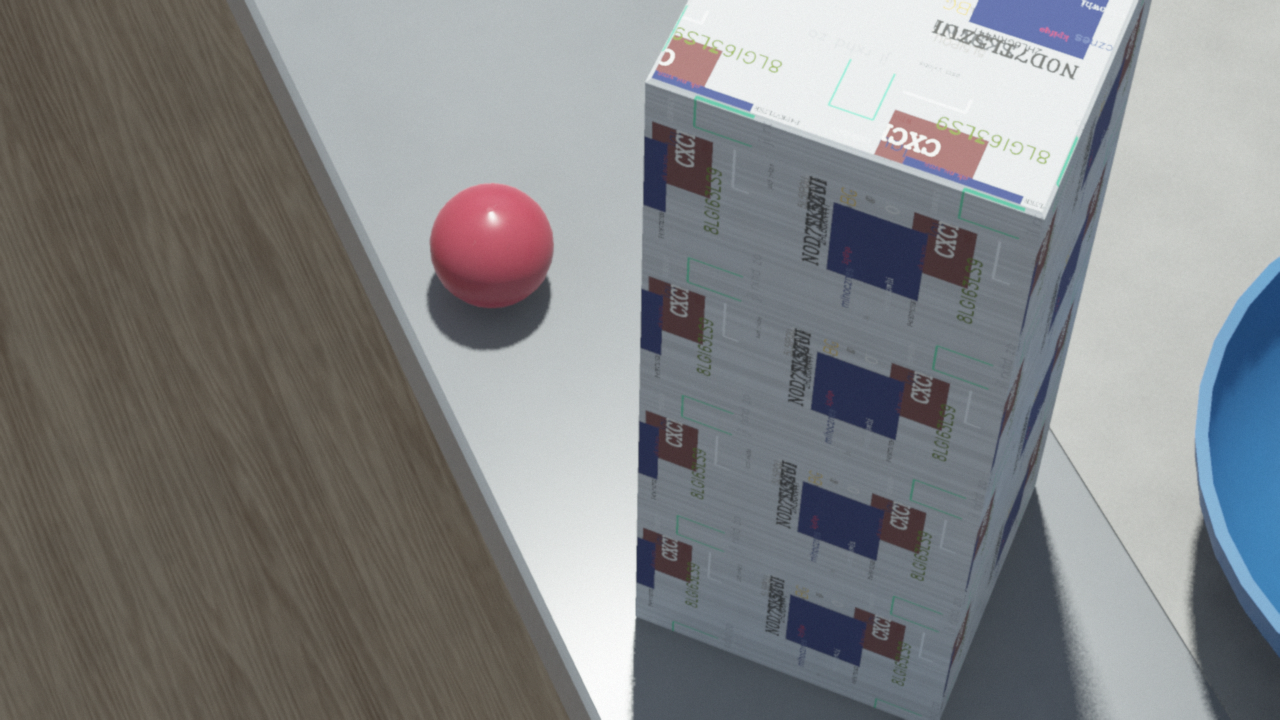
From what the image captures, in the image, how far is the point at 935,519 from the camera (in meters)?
0.636

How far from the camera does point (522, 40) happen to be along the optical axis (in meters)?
0.822

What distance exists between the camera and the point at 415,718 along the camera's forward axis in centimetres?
167.8

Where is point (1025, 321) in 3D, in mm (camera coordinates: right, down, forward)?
(72, -7, 571)

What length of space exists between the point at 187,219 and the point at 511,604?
1.076 ft

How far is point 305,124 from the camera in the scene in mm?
808

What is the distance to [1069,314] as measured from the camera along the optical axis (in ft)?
2.185

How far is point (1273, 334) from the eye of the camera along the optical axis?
738 mm

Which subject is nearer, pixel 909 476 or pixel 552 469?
pixel 909 476

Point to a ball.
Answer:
[491,245]

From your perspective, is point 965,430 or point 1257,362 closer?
point 965,430

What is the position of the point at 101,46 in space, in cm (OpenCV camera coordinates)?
(-33.6, -19.6, 192.0)

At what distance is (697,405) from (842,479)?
34 mm

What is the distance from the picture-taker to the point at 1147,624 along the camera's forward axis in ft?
2.397

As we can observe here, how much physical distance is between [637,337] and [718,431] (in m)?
0.132

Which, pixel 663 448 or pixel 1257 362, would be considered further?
pixel 1257 362

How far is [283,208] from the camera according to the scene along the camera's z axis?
6.090 feet

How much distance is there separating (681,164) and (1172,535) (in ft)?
0.739
